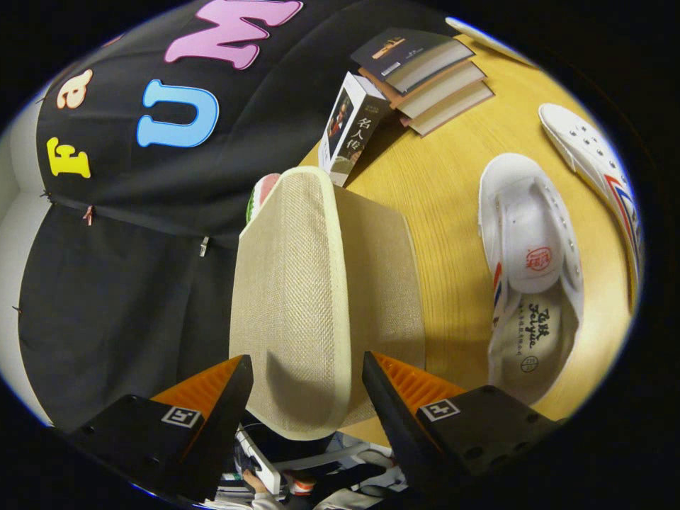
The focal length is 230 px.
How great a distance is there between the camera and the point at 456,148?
262 mm

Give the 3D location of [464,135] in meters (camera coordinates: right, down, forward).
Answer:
(0.182, -0.192, 0.251)

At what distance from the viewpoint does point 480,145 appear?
0.23 meters

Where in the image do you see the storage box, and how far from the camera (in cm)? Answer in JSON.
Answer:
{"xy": [336, 283], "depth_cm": 14.7}

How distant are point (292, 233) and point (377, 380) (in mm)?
134

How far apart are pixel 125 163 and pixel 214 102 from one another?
1.621ft

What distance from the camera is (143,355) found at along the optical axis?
69.2cm

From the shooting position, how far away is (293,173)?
0.21m

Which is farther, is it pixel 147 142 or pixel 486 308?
pixel 147 142

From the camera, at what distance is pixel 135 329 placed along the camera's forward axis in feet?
2.34

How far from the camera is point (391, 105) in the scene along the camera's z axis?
256 mm

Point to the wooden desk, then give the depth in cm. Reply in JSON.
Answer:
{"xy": [450, 191], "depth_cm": 26.6}

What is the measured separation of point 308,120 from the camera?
2.064 ft

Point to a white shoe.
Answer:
(528, 276)

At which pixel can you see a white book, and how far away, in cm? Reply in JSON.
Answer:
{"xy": [352, 129], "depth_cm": 30.8}

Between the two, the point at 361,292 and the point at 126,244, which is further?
the point at 126,244

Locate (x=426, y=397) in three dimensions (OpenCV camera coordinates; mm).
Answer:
(43, 74, 83)

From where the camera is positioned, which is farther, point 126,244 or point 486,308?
point 126,244

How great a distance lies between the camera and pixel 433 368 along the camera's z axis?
0.23 meters

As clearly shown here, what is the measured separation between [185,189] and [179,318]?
2.238 ft

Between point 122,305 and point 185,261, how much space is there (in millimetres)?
428
